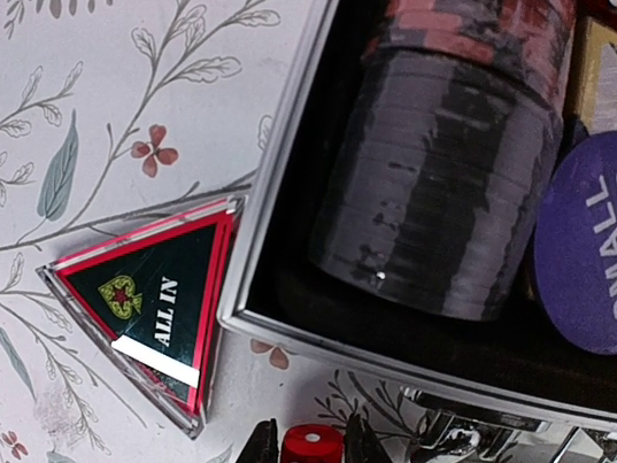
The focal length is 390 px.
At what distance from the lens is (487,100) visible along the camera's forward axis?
5.0 cm

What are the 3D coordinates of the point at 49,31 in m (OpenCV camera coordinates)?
(-0.090, -0.070, 0.104)

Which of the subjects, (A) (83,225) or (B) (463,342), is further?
(A) (83,225)

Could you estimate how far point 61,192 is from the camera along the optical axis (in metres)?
0.105

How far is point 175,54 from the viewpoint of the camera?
99 mm

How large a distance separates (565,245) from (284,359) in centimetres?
7.3

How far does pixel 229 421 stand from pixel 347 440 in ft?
0.128

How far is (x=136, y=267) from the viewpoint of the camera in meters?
0.099

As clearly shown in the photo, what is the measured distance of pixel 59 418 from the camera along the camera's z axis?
0.111 metres

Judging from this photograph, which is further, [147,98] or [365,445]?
[147,98]

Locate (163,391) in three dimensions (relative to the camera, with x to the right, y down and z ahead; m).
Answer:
(-0.042, 0.046, 0.101)

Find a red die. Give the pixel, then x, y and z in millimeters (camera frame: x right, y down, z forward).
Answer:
(311,456), at (1, 53, 82)

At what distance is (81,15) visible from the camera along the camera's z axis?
0.335ft

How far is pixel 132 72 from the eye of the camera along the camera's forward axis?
0.101 metres

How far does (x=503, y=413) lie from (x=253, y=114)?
90mm

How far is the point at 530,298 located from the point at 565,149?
0.030 metres

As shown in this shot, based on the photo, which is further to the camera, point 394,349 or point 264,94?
point 264,94

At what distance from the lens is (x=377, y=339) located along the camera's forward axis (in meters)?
0.063
